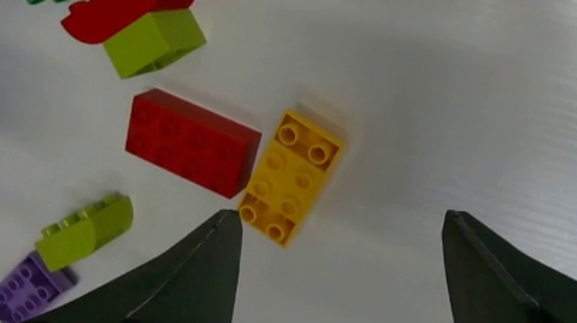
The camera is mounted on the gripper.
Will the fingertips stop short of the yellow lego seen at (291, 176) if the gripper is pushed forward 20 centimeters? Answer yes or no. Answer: No.
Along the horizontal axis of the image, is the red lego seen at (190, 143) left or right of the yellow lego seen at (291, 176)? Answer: Left.
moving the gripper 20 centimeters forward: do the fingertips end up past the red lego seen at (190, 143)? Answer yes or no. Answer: Yes.
